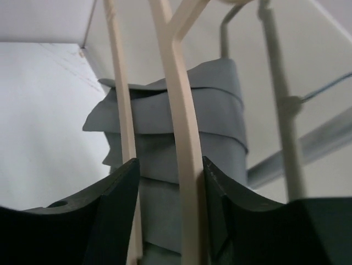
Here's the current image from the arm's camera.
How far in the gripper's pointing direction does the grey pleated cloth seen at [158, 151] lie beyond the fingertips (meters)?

0.032

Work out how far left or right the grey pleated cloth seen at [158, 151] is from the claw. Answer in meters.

left: 0.012

